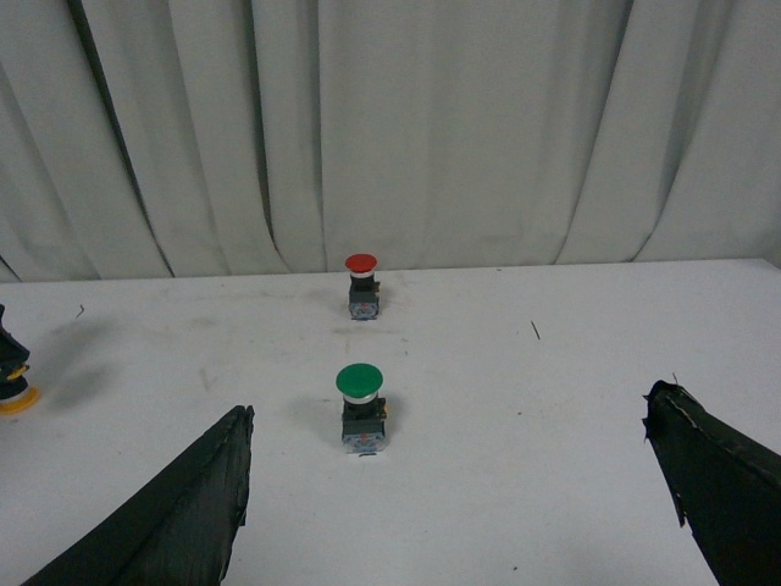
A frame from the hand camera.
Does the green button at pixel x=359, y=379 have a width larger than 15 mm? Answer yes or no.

yes

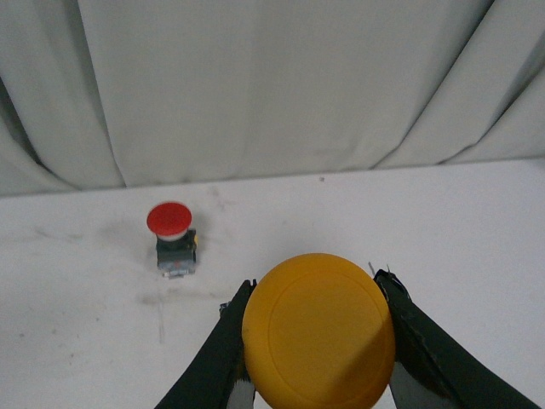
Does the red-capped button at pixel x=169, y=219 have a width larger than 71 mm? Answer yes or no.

no

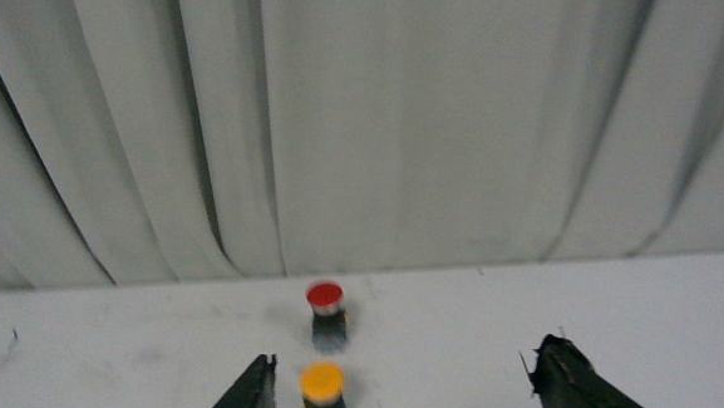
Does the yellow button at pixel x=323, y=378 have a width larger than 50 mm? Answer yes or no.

no

